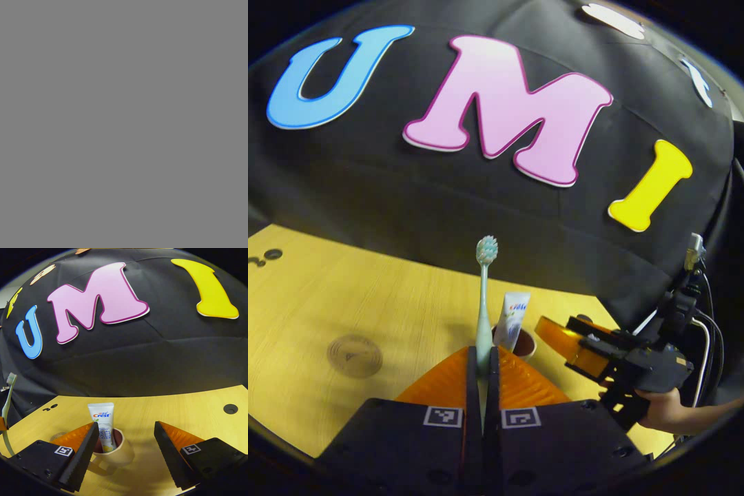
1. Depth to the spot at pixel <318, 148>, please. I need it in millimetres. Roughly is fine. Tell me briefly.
Roughly 290mm from the viewpoint.
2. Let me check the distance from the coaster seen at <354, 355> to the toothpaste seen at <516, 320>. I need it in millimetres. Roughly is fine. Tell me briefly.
They're about 261mm apart.
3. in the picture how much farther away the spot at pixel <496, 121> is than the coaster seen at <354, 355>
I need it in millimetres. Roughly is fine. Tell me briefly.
The spot at pixel <496, 121> is farther by 97mm.
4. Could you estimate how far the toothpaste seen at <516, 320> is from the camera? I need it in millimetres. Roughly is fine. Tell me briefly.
Its depth is about 310mm.
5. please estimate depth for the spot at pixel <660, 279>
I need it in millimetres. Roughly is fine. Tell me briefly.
The camera is 671mm from the spot at pixel <660, 279>.
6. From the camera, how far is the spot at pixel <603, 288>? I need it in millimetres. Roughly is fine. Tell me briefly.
672mm.
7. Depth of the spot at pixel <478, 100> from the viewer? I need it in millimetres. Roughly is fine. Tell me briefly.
Estimated at 312mm.
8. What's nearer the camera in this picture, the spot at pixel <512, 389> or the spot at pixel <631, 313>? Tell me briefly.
The spot at pixel <512, 389> is in front.
